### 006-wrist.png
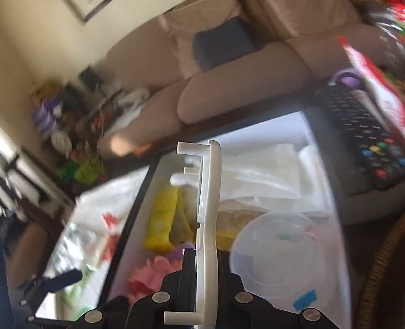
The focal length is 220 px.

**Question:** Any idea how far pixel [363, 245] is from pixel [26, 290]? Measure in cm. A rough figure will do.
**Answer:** 34

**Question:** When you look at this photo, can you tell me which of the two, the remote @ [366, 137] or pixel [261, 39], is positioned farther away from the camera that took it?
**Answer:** pixel [261, 39]

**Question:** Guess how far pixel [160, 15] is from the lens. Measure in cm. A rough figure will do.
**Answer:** 121

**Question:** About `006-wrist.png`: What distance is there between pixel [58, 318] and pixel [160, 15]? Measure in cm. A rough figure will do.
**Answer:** 162

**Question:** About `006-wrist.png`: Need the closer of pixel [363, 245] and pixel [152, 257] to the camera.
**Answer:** pixel [363, 245]

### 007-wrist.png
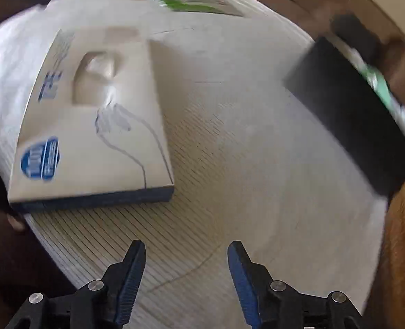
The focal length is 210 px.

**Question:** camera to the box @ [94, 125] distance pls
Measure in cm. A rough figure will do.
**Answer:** 14

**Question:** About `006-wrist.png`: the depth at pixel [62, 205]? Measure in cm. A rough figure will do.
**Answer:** 136

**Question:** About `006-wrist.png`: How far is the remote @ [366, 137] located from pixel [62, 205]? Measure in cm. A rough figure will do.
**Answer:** 172

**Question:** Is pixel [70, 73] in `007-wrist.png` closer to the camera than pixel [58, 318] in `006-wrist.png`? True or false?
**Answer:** true

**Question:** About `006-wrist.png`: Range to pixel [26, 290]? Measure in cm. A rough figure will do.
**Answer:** 15

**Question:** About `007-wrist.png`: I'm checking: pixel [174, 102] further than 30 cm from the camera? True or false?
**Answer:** false

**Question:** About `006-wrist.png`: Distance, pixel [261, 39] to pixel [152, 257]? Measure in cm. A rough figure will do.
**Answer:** 134

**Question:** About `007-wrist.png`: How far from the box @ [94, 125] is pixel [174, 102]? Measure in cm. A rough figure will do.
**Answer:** 9

